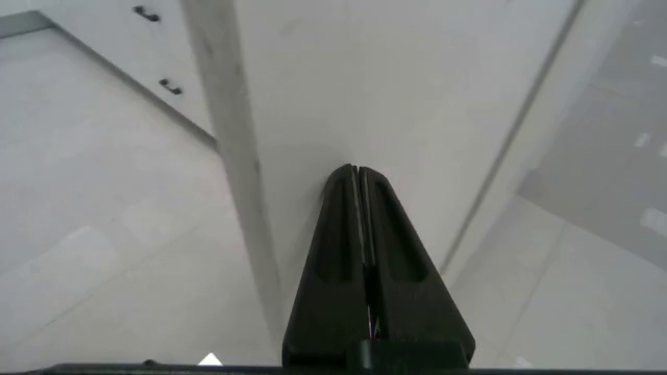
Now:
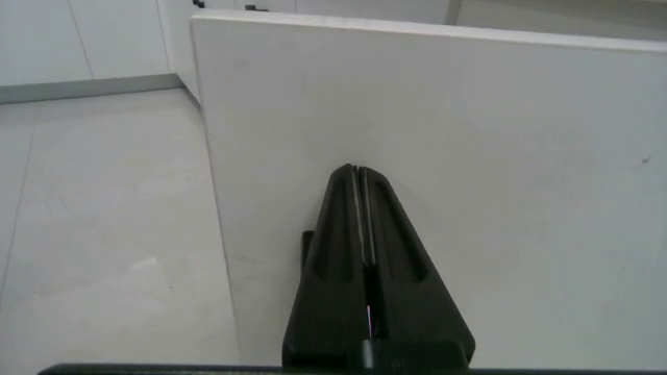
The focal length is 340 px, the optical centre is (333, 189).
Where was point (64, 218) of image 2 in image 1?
out of view
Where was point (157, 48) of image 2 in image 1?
out of view
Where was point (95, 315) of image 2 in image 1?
[43, 259]
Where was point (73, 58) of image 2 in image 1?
out of view
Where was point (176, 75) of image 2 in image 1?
[39, 12]
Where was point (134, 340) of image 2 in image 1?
[92, 269]
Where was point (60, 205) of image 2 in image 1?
out of view
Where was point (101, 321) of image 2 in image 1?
[52, 263]
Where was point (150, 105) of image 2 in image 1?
[18, 54]
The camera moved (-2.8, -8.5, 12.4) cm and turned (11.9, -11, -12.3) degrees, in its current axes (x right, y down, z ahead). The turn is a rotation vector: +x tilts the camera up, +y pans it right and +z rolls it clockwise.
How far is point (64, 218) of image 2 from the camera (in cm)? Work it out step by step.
In image 1: out of view, so can't triangulate
Estimated depth: about 103.6 cm
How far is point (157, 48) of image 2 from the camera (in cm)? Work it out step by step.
In image 1: out of view, so can't triangulate
Estimated depth: about 161.6 cm
